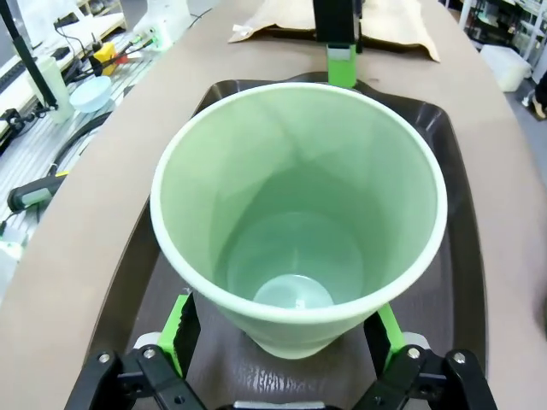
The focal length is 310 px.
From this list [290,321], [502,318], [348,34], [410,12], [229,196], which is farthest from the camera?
[410,12]

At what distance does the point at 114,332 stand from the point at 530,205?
1.390ft

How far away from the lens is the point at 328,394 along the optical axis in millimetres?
187

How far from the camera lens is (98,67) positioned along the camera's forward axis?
0.69 m

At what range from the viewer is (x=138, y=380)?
84 millimetres

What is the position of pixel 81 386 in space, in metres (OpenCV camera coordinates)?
(-0.057, 0.051, 0.067)

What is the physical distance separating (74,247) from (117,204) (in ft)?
0.21

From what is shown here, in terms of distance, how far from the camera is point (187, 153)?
0.10 meters

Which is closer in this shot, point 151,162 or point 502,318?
point 502,318

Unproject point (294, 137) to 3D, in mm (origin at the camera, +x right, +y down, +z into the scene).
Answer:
(7, -30, 121)

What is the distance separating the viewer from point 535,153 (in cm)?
153.4

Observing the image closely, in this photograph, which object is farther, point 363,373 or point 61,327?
point 61,327

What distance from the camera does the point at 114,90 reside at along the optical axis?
2.211 ft

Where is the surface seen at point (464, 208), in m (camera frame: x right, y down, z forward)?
(0.168, -0.003, 0.244)

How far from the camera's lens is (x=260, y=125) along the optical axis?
0.12 meters

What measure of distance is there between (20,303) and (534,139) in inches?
101.47

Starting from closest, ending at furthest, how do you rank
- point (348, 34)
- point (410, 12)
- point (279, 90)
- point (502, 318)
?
1. point (279, 90)
2. point (348, 34)
3. point (502, 318)
4. point (410, 12)

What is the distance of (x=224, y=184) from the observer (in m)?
0.12

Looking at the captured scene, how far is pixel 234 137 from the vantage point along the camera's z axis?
0.11 metres

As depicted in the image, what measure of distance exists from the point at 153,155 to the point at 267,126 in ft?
0.83

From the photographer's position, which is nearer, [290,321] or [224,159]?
[290,321]

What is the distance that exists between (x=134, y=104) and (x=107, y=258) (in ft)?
0.79

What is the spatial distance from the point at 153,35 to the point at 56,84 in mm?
313
